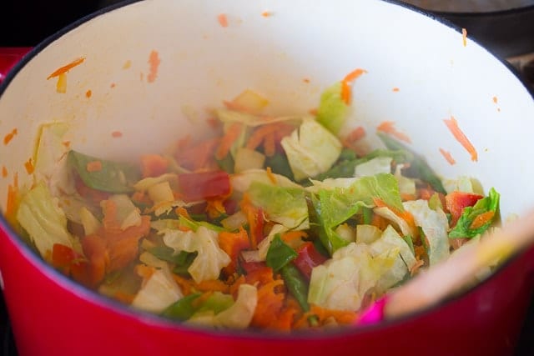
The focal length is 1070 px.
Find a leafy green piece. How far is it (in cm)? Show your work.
Pixel: (353, 162)
Opposite edges: (314, 177), (411, 153)
Span in pixels = sqrt((411 - 314)^2 + (177 - 153)^2) = 100 px
Physical span ≈ 4.7 cm
Distance = focal length * physical span / span in pixels = 1070 * 4.7 / 100 = 50.3 cm
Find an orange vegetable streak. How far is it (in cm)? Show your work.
Pixel: (461, 137)
Opposite edges: (445, 118), (477, 160)
Span in pixels = sqrt((477 - 445)^2 + (160 - 118)^2) = 53 px
Physical span ≈ 2.3 cm
Distance = focal length * physical span / span in pixels = 1070 * 2.3 / 53 = 46.4 cm
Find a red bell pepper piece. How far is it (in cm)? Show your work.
Pixel: (204, 185)
Opposite edges: (180, 187), (229, 183)
Span in pixels = sqrt((229 - 180)^2 + (187 - 183)^2) = 49 px
Physical span ≈ 2.3 cm
Distance = focal length * physical span / span in pixels = 1070 * 2.3 / 49 = 50.2 cm
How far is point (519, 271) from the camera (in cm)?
35.1
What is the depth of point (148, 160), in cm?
49.7
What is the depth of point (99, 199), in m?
0.473
